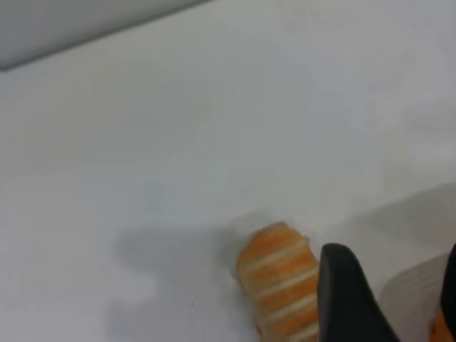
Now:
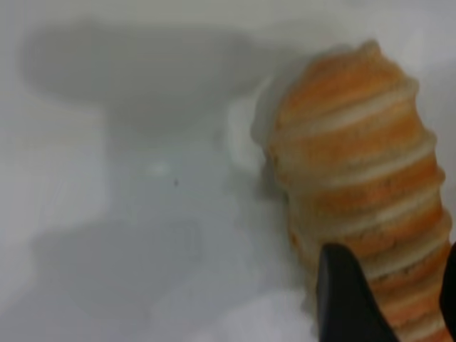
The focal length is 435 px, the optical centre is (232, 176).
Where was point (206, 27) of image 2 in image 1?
[204, 225]
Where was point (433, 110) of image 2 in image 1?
hidden
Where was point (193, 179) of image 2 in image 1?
[203, 308]
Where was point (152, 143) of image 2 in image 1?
[180, 289]
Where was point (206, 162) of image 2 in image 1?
[210, 297]
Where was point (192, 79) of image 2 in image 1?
[199, 252]
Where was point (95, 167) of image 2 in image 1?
[150, 306]
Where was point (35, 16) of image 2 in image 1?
[121, 232]
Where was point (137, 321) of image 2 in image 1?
out of view
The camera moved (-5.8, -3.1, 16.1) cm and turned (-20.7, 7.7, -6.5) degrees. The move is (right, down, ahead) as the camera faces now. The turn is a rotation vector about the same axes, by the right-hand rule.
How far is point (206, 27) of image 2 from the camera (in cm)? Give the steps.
Match in image 1: (204, 225)
Lens distortion: small
Corrected for the turn = (204, 225) rotated by (20.7, -7.7, 6.5) degrees = (146, 58)
Parallax in x = 146 − 206 = -60 px
Pixels from centre = 146 − 232 = -86 px
Depth = (focal length × move right − pixels from centre × move ahead) ÷ parallax = (435 × (-5.8) − (-86) × 16.1) ÷ (-60) = (-2523 − (-1384.6)) ÷ (-60) = -1138.4 ÷ (-60) = 19.0 cm
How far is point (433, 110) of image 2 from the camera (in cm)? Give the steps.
Match in image 1: hidden, so can't triangulate
Depth by eye ≈ 21.4 cm
